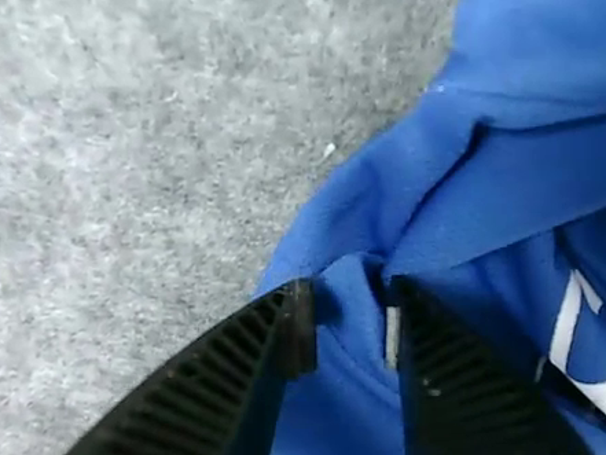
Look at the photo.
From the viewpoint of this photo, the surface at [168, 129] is 5.3in away.
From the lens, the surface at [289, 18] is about 4.9in away.
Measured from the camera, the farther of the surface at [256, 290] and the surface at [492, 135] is the surface at [256, 290].
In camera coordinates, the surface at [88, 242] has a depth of 5.8in.
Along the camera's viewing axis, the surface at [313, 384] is 5.4in out.
